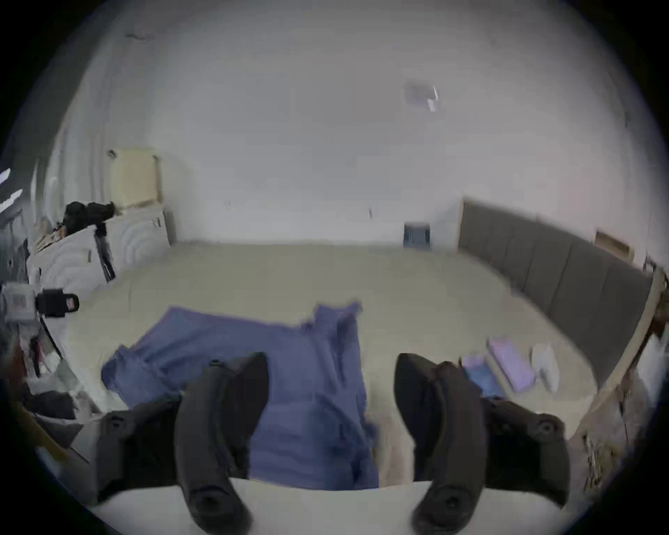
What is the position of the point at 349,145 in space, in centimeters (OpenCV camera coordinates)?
(8.9, -72.1, 102.2)

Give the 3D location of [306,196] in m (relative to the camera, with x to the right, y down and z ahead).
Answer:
(-0.171, -0.437, 1.161)

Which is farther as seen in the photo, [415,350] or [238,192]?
[238,192]

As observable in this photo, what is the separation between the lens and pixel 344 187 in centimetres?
112.5

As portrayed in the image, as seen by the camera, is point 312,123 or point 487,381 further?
point 312,123

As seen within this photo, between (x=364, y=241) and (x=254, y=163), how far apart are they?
879 millimetres

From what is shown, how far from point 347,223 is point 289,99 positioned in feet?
2.920

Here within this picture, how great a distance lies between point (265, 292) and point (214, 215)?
3.301ft

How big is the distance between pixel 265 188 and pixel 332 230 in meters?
0.516

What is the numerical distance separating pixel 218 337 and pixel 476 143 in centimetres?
163.8

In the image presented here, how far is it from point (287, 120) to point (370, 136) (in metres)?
0.514

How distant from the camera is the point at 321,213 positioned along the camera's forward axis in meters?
1.194

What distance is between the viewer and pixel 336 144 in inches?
40.37

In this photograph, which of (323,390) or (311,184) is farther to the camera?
(311,184)

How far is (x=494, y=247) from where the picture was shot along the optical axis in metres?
0.707

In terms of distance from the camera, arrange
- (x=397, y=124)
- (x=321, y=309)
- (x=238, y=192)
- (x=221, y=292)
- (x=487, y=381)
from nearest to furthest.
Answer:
(x=487, y=381)
(x=321, y=309)
(x=221, y=292)
(x=397, y=124)
(x=238, y=192)

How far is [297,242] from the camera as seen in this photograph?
1.210 m

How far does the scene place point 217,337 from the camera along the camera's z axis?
0.405 meters

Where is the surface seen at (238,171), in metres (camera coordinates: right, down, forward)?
(-0.634, -0.641, 1.115)

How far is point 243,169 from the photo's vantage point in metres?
1.111

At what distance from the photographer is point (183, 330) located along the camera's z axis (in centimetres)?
40.0

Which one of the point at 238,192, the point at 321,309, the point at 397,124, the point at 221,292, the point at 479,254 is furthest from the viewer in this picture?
the point at 238,192

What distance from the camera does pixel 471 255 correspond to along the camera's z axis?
2.957ft
